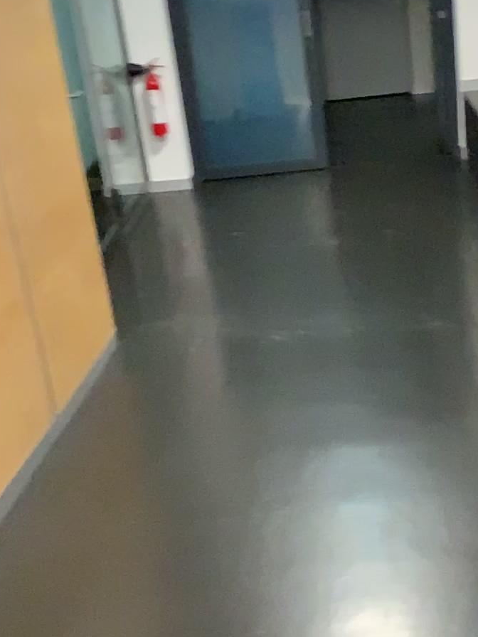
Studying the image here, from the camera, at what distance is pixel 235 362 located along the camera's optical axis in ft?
15.9

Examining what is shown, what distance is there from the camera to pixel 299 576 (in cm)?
298

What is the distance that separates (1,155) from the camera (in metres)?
4.13

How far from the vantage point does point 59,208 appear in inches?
188

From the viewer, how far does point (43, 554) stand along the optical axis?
3325mm

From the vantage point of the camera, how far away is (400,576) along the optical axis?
2893 millimetres

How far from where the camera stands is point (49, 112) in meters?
4.68

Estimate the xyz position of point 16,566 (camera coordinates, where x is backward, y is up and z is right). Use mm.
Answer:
(-3275, -713, -637)

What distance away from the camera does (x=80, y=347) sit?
4.92 meters

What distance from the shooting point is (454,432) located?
381 centimetres
